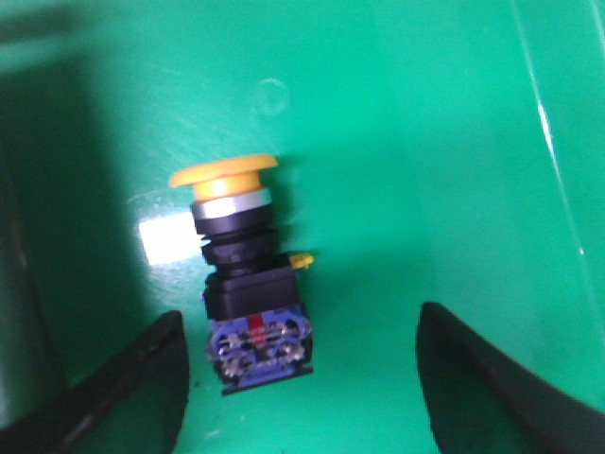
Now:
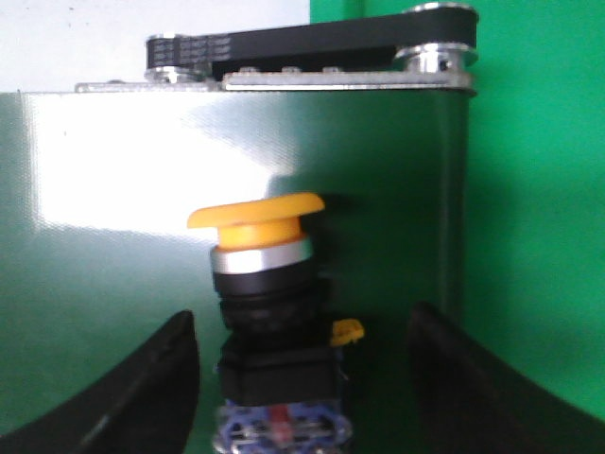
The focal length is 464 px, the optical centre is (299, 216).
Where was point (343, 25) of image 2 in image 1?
out of view
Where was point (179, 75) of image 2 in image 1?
out of view
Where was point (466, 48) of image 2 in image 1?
out of view
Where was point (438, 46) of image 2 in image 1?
out of view
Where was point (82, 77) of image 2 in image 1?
out of view
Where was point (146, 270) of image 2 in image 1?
out of view
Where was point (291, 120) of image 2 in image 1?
out of view
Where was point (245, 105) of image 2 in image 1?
out of view
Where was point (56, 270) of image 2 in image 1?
out of view
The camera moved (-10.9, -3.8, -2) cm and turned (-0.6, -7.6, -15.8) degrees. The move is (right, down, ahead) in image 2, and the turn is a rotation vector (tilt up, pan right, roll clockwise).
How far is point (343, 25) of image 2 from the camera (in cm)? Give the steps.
Same point in image 1: out of view, so can't triangulate
Depth: about 15.6 cm
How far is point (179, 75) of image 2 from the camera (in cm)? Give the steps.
Same point in image 1: out of view, so can't triangulate
Depth: about 17.0 cm
